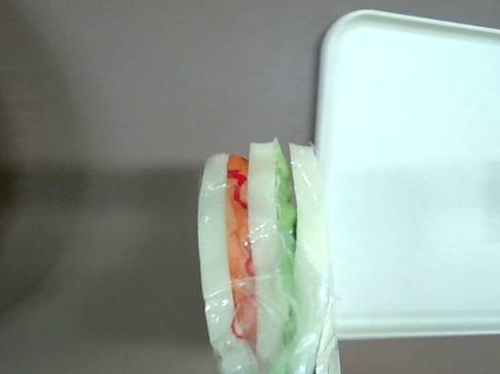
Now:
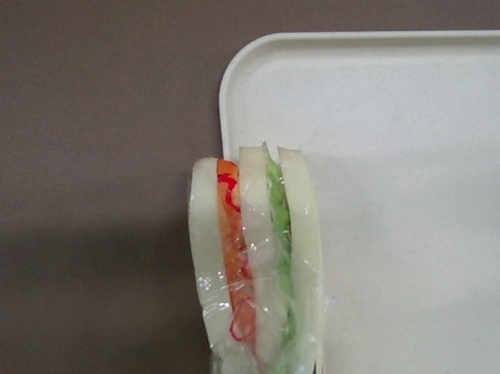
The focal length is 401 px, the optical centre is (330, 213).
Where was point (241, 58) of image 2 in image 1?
[340, 23]
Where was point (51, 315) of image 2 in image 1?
[189, 178]
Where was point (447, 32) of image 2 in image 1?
[474, 26]
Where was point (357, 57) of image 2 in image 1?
[413, 34]
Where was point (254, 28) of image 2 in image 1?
[348, 2]
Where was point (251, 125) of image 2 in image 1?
[337, 69]
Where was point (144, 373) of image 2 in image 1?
hidden
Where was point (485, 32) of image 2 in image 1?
[498, 30]
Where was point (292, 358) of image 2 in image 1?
moved
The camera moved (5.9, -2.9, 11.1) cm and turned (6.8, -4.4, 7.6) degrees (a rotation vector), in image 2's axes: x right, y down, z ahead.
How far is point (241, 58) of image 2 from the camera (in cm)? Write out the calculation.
Match in image 1: (340, 23)
Lens distortion: small
Corrected for the turn = (340, 23) rotated by (-6.8, 4.4, -7.6) degrees = (349, 76)
Shift in x = 349 - 241 = 108 px
Pixels from centre = 349 - 330 = 19 px
Depth = (focal length * move right - pixels from centre * move ahead) / shift = (401 * 5.9 - 19 * 11.1) / 108 = (2365.9 - 210.9) / 108 = 2155 / 108 = 20.0 cm
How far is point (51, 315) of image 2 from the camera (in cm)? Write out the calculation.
Match in image 1: (189, 178)
Lens distortion: small
Corrected for the turn = (189, 178) rotated by (-6.8, 4.4, -7.6) degrees = (223, 242)
Shift in x = 223 - 51 = 172 px
Pixels from centre = 223 - 330 = -107 px
Depth = (focal length * move right - pixels from centre * move ahead) / shift = (401 * 5.9 - (-107) * 11.1) / 172 = (2365.9 - (-1187.7)) / 172 = 3553.6 / 172 = 20.7 cm
